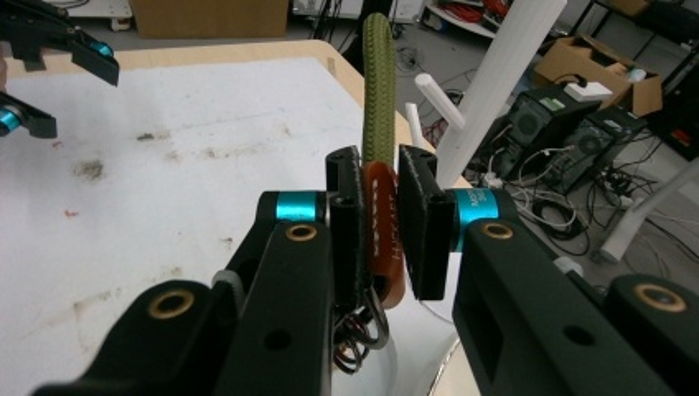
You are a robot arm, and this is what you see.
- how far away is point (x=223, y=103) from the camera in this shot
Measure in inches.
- about 18.2 inches
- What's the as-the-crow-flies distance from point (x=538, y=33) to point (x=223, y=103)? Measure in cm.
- about 39.4 centimeters
